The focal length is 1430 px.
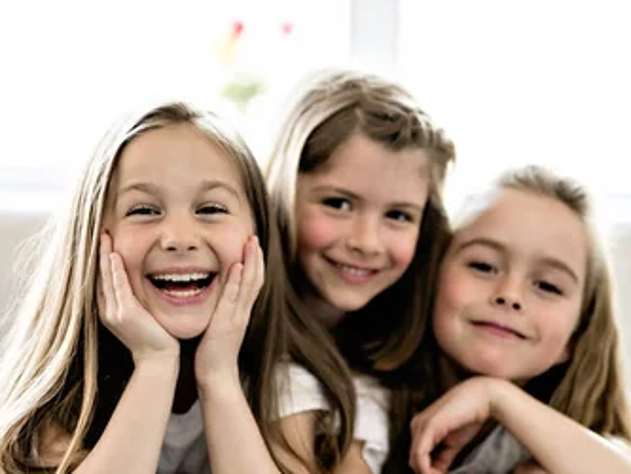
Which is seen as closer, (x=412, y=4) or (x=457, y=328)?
(x=457, y=328)

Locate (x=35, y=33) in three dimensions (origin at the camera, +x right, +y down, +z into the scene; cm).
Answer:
(-66, -48, 335)

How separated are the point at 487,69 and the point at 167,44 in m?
0.85

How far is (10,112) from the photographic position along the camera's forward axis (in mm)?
3343

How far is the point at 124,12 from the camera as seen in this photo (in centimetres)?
340

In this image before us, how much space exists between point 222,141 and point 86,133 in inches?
73.1

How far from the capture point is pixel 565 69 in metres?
3.78

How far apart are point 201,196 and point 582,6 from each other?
249 centimetres

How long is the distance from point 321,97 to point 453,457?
0.48 m

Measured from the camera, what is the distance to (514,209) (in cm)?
182

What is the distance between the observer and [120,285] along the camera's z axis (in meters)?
1.45

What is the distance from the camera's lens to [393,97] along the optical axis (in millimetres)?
1836

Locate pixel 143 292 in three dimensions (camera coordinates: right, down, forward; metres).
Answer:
(-0.18, 0.06, 1.49)

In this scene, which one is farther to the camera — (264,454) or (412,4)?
(412,4)

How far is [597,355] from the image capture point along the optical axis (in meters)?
1.83

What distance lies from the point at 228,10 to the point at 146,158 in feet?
6.60

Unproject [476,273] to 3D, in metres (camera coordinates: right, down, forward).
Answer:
(0.21, 0.05, 1.82)

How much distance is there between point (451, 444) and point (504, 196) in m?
0.33

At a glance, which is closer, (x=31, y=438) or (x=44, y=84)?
(x=31, y=438)

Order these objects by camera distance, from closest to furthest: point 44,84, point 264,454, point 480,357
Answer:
point 264,454, point 480,357, point 44,84

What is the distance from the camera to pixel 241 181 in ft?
5.17

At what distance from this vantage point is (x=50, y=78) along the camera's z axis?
336 centimetres

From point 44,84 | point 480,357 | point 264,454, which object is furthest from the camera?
point 44,84
